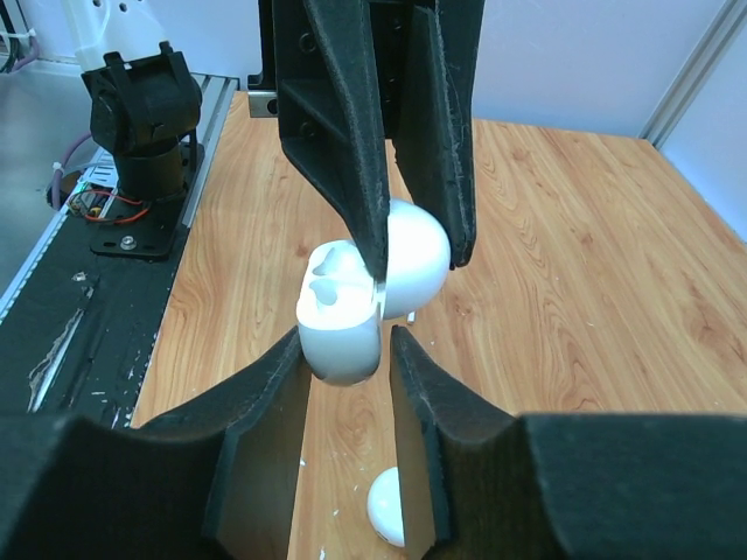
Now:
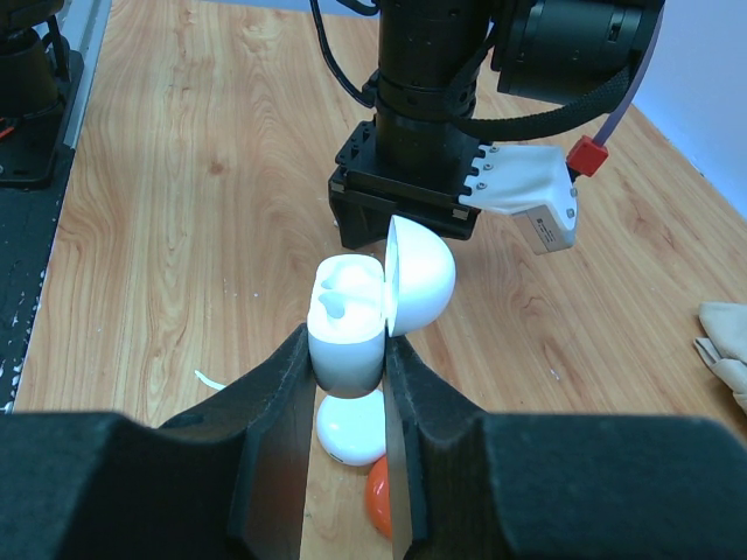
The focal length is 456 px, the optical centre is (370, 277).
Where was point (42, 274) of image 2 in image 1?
[155, 336]
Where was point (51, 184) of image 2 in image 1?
[169, 258]
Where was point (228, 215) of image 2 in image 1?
hidden
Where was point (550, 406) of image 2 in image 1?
hidden
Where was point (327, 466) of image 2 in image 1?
[373, 542]
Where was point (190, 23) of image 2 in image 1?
hidden
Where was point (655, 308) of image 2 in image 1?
hidden
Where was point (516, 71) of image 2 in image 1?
moved
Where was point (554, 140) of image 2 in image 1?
[620, 237]
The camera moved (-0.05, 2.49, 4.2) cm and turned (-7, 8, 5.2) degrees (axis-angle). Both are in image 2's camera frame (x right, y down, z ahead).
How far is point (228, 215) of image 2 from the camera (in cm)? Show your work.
Same point in image 1: hidden, so can't triangulate
Depth by eye ≈ 37.5 cm
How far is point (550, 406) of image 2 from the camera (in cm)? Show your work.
Same point in image 1: hidden, so can't triangulate
Depth by eye ≈ 32.4 cm
